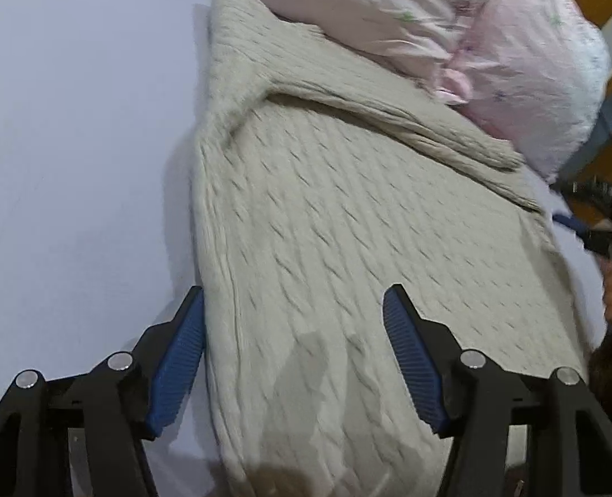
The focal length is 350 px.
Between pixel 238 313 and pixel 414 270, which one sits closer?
pixel 238 313

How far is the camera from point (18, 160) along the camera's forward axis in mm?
104

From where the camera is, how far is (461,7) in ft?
1.232

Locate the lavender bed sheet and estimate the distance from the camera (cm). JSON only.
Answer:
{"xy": [19, 133], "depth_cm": 10.8}

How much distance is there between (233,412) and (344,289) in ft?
0.258

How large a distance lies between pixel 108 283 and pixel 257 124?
0.405ft

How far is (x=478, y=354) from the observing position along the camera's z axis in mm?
77

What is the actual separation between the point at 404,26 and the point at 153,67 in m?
0.348

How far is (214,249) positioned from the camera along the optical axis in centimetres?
12.1

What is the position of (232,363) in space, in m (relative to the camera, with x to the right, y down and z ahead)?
(-0.023, 0.038, 0.107)

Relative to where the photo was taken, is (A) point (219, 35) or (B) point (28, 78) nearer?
(B) point (28, 78)

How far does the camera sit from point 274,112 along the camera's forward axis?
204 mm

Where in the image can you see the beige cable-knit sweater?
[344, 245]

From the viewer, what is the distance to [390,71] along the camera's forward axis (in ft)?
1.360

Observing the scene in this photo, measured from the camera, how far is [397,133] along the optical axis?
273mm

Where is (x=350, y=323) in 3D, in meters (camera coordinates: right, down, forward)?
(0.020, 0.034, 0.150)

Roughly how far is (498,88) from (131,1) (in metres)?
0.574

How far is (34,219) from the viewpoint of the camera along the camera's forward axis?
0.100 metres

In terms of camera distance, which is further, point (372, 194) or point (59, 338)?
point (372, 194)
